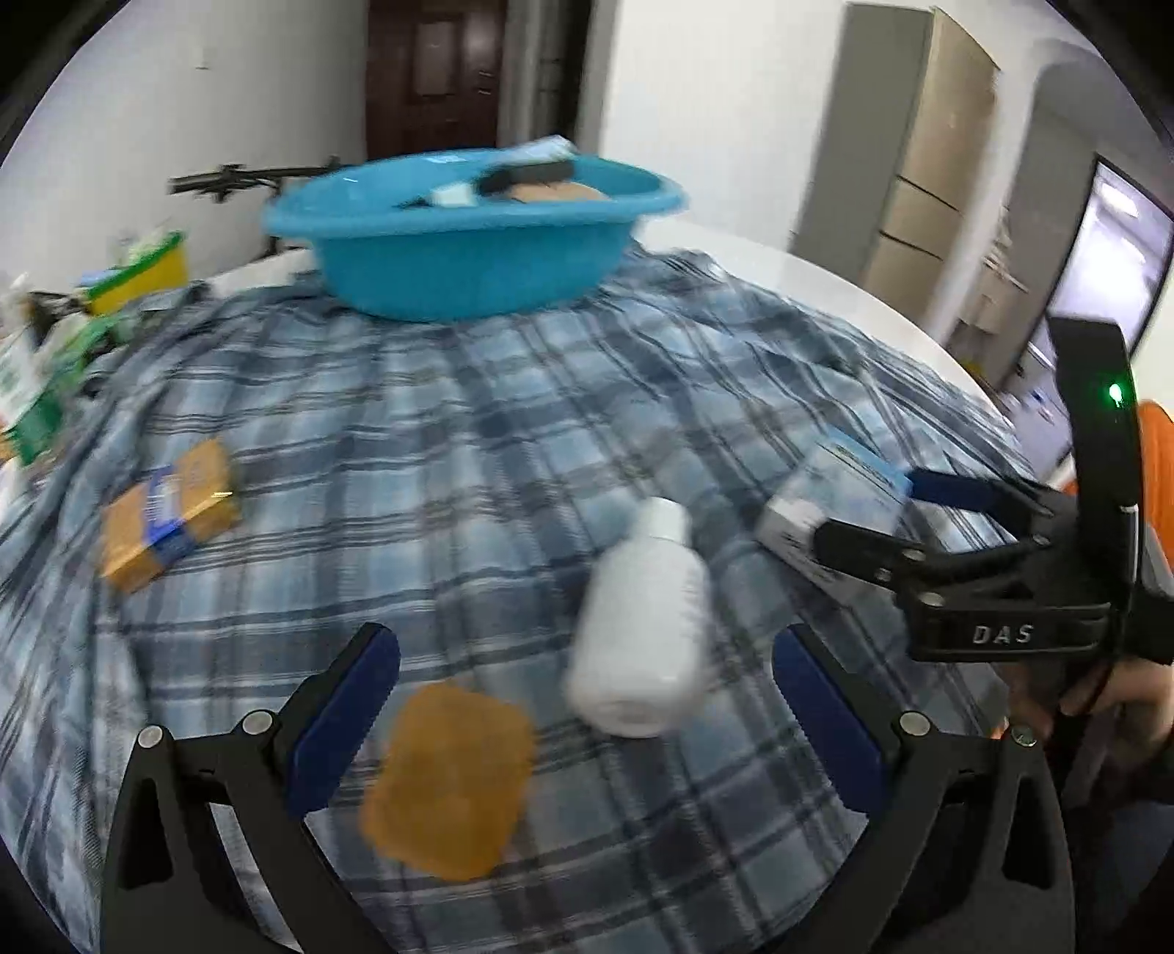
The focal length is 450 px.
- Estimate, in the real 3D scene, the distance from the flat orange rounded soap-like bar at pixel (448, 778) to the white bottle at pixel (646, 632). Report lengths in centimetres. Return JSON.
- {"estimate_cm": 7.6}
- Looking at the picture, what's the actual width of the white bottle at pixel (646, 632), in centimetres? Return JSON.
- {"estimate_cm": 4.0}
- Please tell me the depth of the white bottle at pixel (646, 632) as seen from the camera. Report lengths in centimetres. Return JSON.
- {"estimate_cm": 11.7}
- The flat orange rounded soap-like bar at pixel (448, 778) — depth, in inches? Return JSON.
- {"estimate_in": 4.4}
